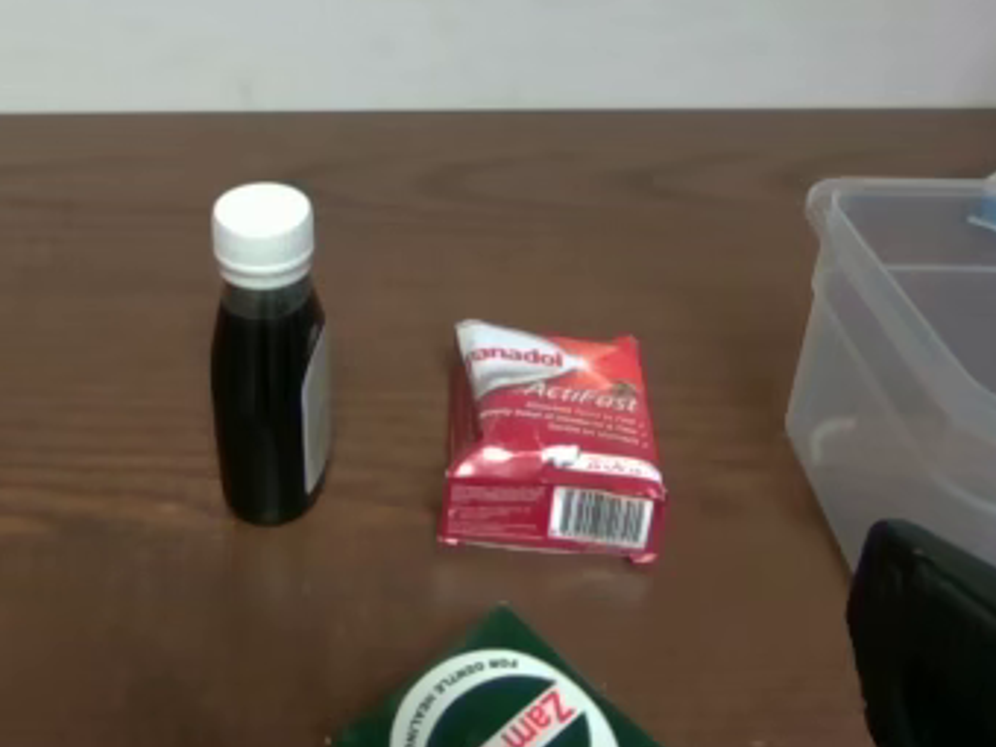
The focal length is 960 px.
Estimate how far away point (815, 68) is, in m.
0.611
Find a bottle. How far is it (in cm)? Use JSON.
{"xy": [270, 396], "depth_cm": 29.3}
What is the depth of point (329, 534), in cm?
32.0
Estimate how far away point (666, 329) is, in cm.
41.9
